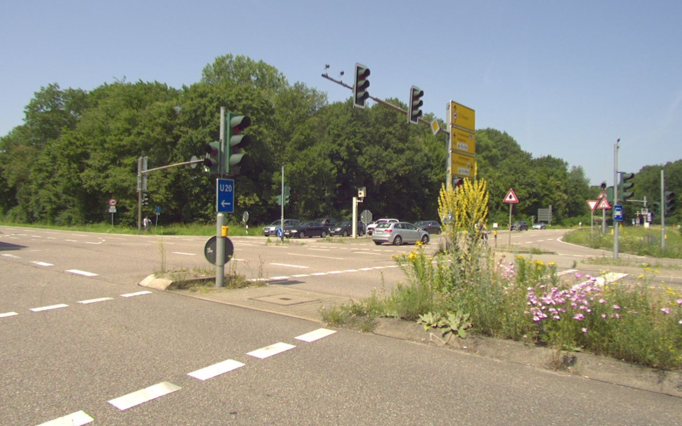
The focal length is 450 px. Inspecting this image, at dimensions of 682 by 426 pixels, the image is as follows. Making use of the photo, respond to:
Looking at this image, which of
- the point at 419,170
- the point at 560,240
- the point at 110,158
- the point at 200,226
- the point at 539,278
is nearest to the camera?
the point at 539,278

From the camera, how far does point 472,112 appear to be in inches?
814

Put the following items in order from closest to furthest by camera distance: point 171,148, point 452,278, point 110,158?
point 452,278 < point 171,148 < point 110,158

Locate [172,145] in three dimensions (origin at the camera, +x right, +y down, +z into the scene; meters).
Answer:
(-18.73, -7.32, 49.04)

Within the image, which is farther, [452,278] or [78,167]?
[78,167]

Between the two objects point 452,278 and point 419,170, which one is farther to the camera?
point 419,170

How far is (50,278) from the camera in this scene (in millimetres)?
9620

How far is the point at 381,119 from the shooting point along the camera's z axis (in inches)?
2432

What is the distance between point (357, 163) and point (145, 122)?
84.8ft

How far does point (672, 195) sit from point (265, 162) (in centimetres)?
3594

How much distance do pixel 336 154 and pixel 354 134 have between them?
3.50m

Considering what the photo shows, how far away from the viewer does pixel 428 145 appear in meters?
74.2

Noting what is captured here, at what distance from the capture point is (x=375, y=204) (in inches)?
2484

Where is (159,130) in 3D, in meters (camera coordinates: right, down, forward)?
(-19.13, -8.48, 46.40)

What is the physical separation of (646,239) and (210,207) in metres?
38.1

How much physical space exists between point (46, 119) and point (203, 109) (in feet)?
145

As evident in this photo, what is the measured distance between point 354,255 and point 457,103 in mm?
7645

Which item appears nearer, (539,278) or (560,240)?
(539,278)

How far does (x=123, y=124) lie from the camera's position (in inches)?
1877

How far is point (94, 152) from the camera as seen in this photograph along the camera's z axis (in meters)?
51.2

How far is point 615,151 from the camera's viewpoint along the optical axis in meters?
18.4

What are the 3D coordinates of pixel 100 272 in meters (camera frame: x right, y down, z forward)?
(-5.91, 1.41, 10.82)

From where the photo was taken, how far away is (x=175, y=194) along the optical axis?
49.1 m
